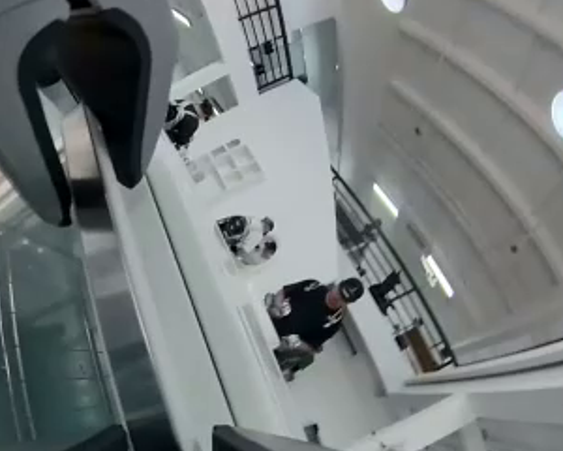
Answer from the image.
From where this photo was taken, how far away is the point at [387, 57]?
The depth is 5.80 m.

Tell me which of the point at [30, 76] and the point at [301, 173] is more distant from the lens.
The point at [301, 173] is more distant.

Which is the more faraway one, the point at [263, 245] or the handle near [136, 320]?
Probably the point at [263, 245].

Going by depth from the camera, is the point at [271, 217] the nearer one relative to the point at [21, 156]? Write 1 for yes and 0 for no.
0

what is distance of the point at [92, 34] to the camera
About 0.11 m.

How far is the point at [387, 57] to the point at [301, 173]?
Approximately 3.54 m.

